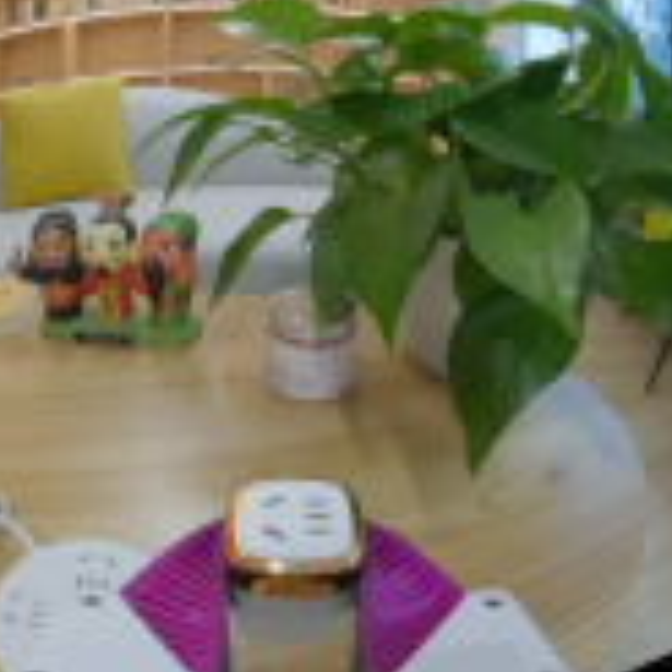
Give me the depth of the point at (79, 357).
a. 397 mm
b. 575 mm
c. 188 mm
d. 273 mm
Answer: a
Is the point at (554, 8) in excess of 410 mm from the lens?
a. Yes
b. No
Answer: b
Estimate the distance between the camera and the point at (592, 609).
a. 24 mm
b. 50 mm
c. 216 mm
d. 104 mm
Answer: c
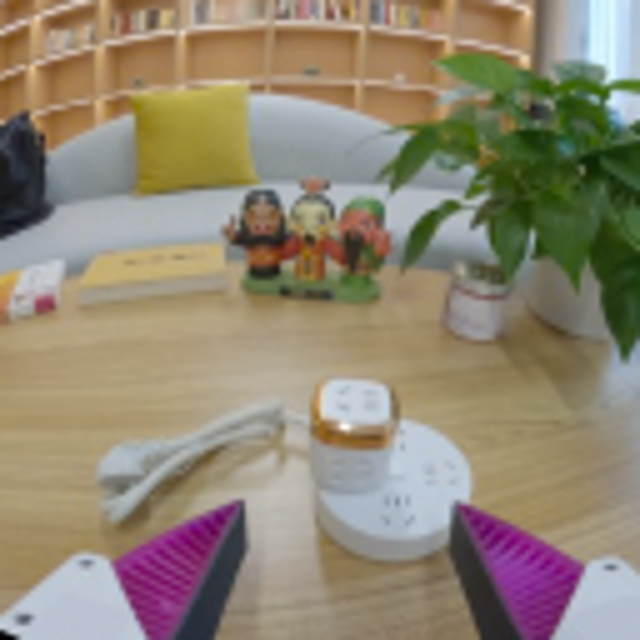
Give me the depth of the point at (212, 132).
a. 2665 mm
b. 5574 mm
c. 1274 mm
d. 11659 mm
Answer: c
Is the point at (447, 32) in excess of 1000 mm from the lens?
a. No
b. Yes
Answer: b
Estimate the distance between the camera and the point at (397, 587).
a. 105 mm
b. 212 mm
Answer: b
